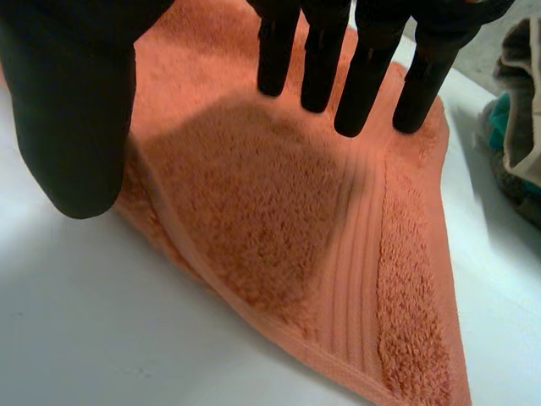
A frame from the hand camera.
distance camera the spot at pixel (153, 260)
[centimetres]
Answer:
13.8 cm.
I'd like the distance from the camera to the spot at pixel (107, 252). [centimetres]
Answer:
The camera is 13.3 cm from the spot at pixel (107, 252).
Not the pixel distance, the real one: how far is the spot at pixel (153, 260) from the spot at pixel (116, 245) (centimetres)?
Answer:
I get 1.6 cm.
